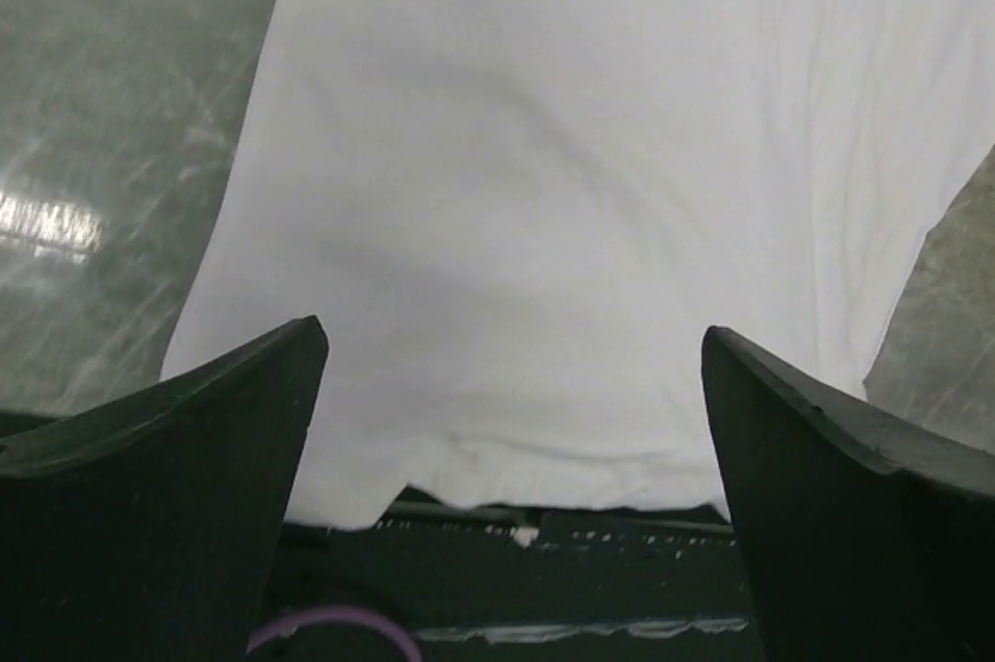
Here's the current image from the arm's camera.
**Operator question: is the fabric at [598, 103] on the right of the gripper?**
yes

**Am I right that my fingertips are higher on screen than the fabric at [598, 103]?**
no

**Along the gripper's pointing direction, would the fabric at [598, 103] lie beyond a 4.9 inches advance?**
yes

